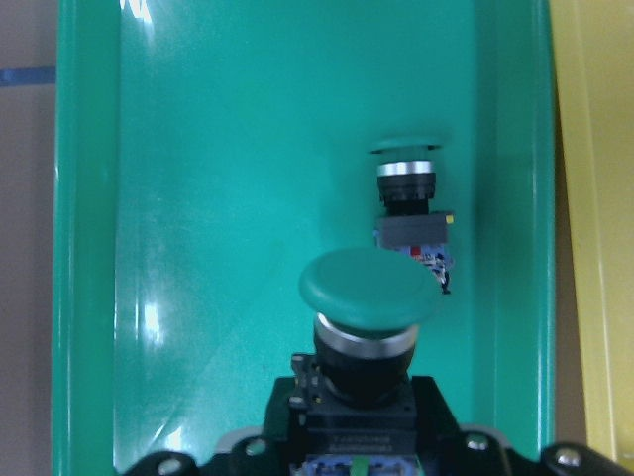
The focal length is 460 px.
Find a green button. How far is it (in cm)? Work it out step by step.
Position in the image: (364, 288)
Edge pixels: (300, 289), (438, 289)
Size in the image = 438 - 300 = 138 px
Physical size: about 3.7 cm
Depth = focal length * physical size / size in the image = 460 * 3.7 / 138 = 12.3 cm
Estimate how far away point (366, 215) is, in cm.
25.5
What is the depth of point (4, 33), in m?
0.257
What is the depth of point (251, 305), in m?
0.255
